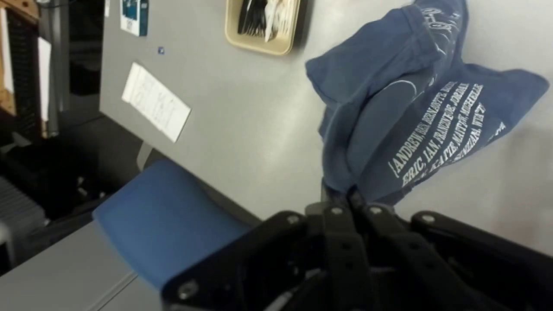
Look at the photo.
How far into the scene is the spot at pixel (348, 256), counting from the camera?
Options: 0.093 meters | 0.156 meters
0.093 meters
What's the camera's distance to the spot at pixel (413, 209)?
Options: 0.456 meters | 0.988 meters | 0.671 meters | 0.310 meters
0.671 meters
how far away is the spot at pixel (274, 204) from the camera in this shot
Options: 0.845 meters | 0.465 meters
0.845 meters
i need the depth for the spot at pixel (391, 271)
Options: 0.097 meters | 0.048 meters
0.097 meters
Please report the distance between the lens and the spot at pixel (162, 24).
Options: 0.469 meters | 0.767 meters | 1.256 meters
0.767 meters
